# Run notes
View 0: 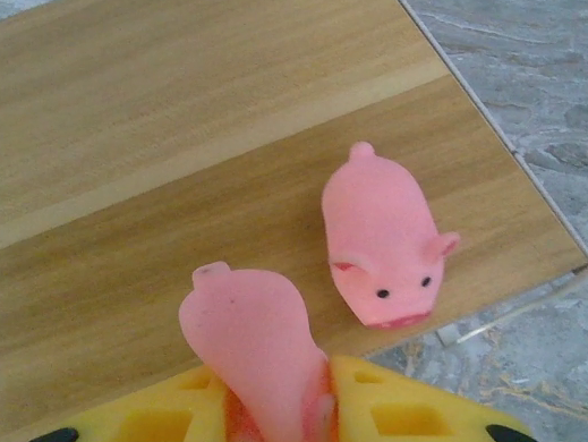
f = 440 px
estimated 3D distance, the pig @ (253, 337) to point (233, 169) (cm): 8.9
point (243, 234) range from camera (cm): 14.4
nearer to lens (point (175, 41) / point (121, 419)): point (121, 419)
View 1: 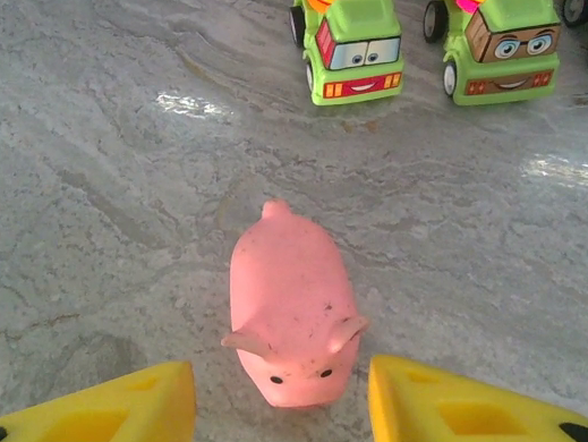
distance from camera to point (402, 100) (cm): 14.7
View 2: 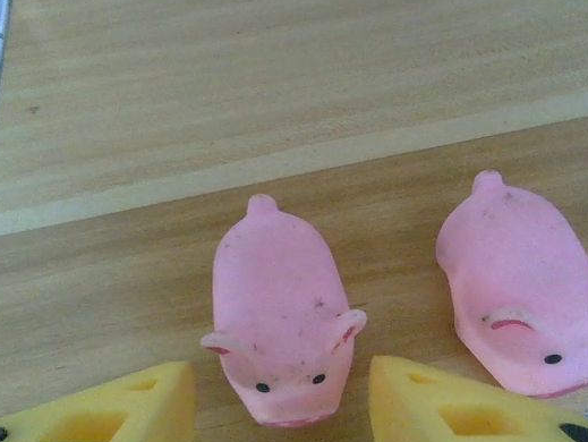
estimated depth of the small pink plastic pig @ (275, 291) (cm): 9.2
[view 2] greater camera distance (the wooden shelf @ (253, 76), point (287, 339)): wooden shelf @ (253, 76)
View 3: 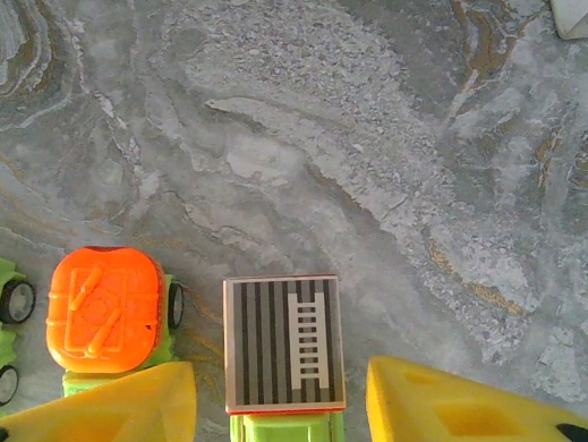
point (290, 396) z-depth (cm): 9.5
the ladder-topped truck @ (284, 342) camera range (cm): 9.6
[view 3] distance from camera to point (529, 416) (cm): 6.7
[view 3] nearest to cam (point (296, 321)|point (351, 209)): point (296, 321)
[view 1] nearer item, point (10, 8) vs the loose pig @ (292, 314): loose pig @ (292, 314)
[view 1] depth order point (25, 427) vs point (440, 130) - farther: point (440, 130)
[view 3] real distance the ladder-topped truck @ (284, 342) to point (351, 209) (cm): 5.6
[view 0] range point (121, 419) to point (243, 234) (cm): 8.2
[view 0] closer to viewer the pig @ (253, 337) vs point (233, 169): pig @ (253, 337)
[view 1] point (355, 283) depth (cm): 12.8
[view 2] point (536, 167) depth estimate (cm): 13.3
